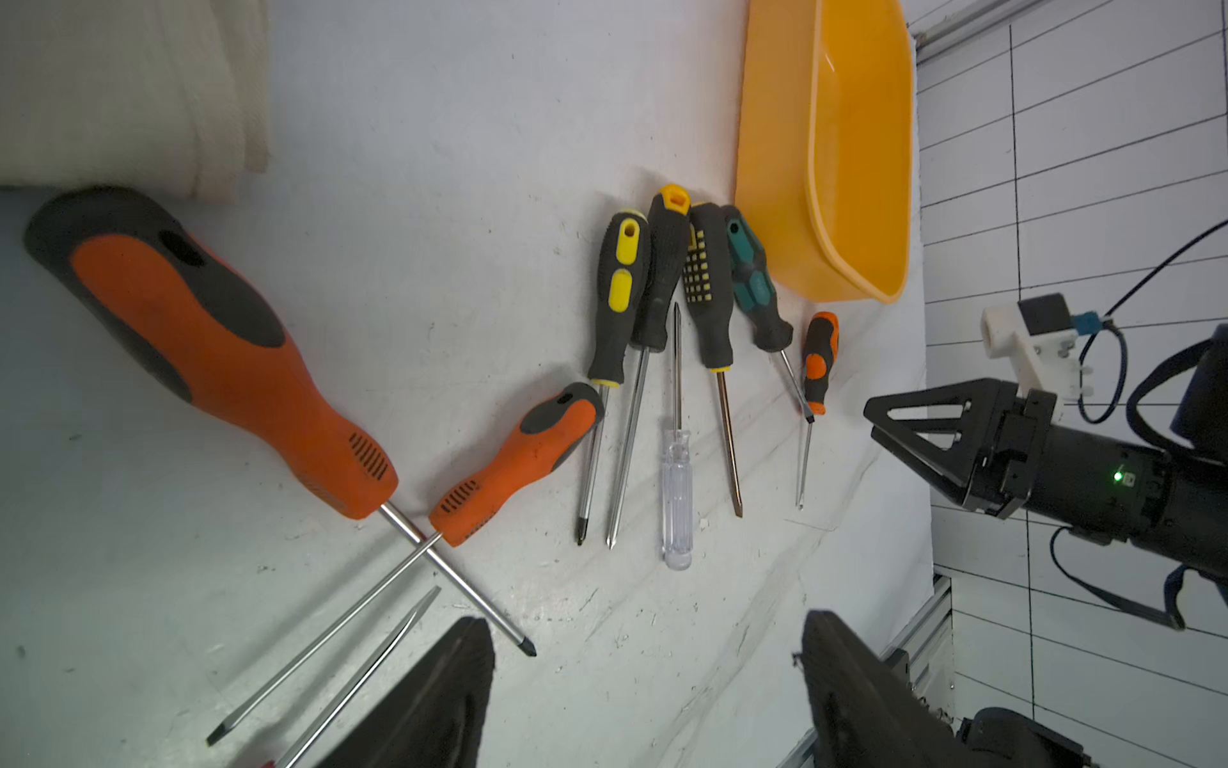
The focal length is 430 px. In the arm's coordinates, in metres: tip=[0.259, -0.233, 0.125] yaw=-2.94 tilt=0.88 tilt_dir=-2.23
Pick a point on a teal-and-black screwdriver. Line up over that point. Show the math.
Teal-and-black screwdriver: pixel (752, 280)
Spot straight below the gripper: (466, 537)
Gap right in the image ~ 0.177 m
Gap up in the image ~ 0.123 m
Image right, in the arm's axes = (cos(yaw), sin(yaw)) = (cos(-2.94), sin(-2.94)) = (-0.980, -0.200)
Image up, in the arm's axes = (-sin(yaw), cos(yaw)) = (0.200, -0.980)
Move = gap right * image right + gap up * image up = 0.177 * (-0.980, -0.200) + 0.123 * (0.200, -0.980) = (-0.149, -0.156) m
Goal = tip + move = (0.259, -0.233) + (-0.149, -0.156) = (0.110, -0.389) m
Distance to move = sqrt((-0.149)**2 + (-0.156)**2) = 0.216 m
Lined up already (within 0.02 m)? 0.216 >= 0.02, so no
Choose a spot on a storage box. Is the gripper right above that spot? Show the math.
Storage box: pixel (776, 165)
Spot straight below the gripper: (466, 537)
Gap right in the image ~ 0.185 m
Gap up in the image ~ 0.193 m
Image right, in the arm's axes = (cos(yaw), sin(yaw)) = (cos(-2.94), sin(-2.94)) = (-0.980, -0.200)
Image up, in the arm's axes = (-sin(yaw), cos(yaw)) = (0.200, -0.980)
Move = gap right * image right + gap up * image up = 0.185 * (-0.980, -0.200) + 0.193 * (0.200, -0.980) = (-0.143, -0.226) m
Goal = tip + move = (0.259, -0.233) + (-0.143, -0.226) = (0.116, -0.459) m
Distance to move = sqrt((-0.143)**2 + (-0.226)**2) = 0.267 m
Lined up (within 0.02 m)? 0.267 >= 0.02, so no
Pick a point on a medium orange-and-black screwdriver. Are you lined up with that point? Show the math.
Medium orange-and-black screwdriver: pixel (525, 458)
Spot straight below the gripper: (466, 537)
Gap right in the image ~ 0.021 m
Gap up in the image ~ 0.027 m
Image right, in the arm's axes = (cos(yaw), sin(yaw)) = (cos(-2.94), sin(-2.94)) = (-0.980, -0.200)
Image up, in the arm's axes = (-sin(yaw), cos(yaw)) = (0.200, -0.980)
Move = gap right * image right + gap up * image up = 0.021 * (-0.980, -0.200) + 0.027 * (0.200, -0.980) = (-0.015, -0.031) m
Goal = tip + move = (0.259, -0.233) + (-0.015, -0.031) = (0.244, -0.264) m
Distance to move = sqrt((-0.015)**2 + (-0.031)**2) = 0.034 m
Lined up (within 0.02 m)? 0.034 >= 0.02, so no
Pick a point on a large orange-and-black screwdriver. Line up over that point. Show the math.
Large orange-and-black screwdriver: pixel (212, 345)
Spot straight below the gripper: (466, 537)
Gap right in the image ~ -0.071 m
Gap up in the image ~ 0.061 m
Image right, in the arm's axes = (cos(yaw), sin(yaw)) = (cos(-2.94), sin(-2.94)) = (-0.980, -0.200)
Image up, in the arm's axes = (-sin(yaw), cos(yaw)) = (0.200, -0.980)
Move = gap right * image right + gap up * image up = -0.071 * (-0.980, -0.200) + 0.061 * (0.200, -0.980) = (0.082, -0.046) m
Goal = tip + move = (0.259, -0.233) + (0.082, -0.046) = (0.341, -0.279) m
Distance to move = sqrt(0.082**2 + (-0.046)**2) = 0.094 m
Lined up already (within 0.02 m)? 0.094 >= 0.02, so no
